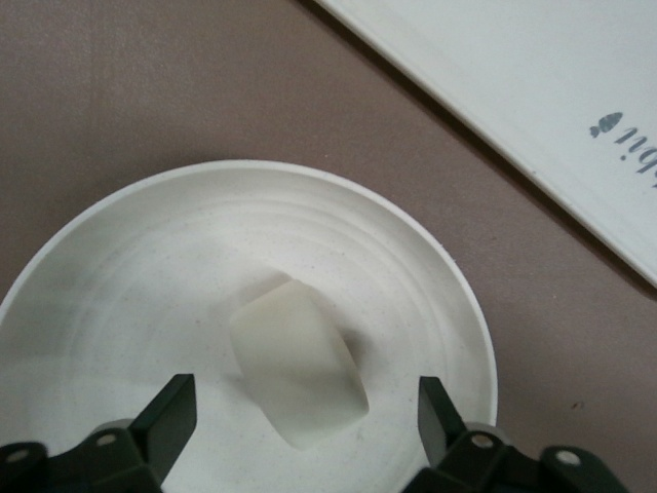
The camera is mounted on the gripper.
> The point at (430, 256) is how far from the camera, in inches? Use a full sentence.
Looking through the camera, the point at (430, 256) is about 6.3 inches away.
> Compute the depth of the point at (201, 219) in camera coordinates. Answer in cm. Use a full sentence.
The distance from the camera to the point at (201, 219) is 15.7 centimeters.
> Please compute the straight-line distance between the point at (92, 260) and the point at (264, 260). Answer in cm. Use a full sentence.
Measured point to point, the point at (92, 260) and the point at (264, 260) are 6.5 centimeters apart.
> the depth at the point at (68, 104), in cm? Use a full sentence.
Seen from the camera, the point at (68, 104) lies at a depth of 15.5 centimeters.
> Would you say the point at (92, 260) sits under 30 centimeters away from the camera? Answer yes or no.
Yes.
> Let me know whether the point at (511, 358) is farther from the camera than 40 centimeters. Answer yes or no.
No.
